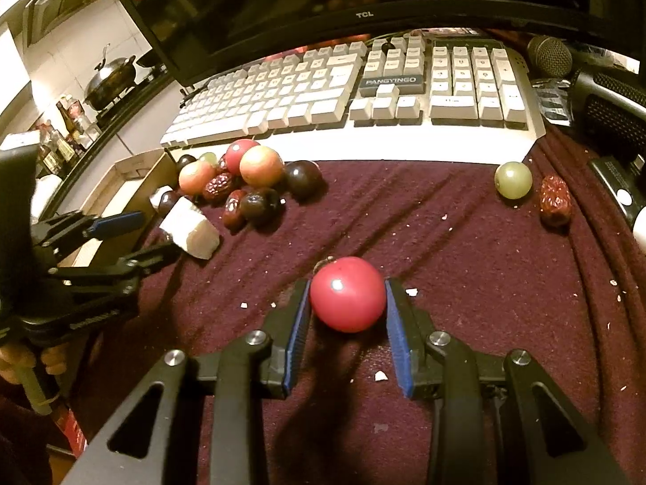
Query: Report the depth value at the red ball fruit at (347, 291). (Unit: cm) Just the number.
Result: 10.6
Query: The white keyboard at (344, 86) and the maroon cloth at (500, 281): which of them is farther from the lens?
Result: white keyboard
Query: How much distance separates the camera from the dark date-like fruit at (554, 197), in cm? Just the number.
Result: 11.1
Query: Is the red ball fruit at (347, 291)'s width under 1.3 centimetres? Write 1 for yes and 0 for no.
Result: 0
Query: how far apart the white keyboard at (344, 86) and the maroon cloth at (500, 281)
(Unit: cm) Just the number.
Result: 19.5
